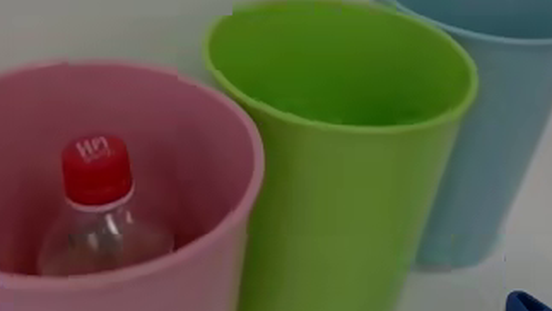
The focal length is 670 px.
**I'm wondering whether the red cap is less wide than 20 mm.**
no

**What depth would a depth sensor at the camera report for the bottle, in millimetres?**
346 mm

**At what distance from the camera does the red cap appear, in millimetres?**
335 mm

